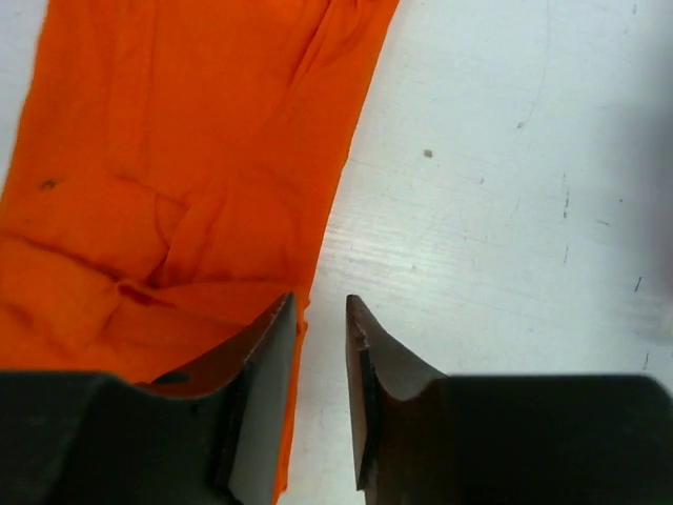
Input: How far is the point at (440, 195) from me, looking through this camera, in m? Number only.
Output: 0.293
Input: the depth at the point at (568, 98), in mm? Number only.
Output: 304
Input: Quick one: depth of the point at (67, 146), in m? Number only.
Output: 0.257
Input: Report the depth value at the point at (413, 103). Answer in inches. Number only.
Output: 11.4
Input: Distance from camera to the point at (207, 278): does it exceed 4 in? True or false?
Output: True.
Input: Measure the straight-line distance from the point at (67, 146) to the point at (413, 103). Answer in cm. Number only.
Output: 23.0
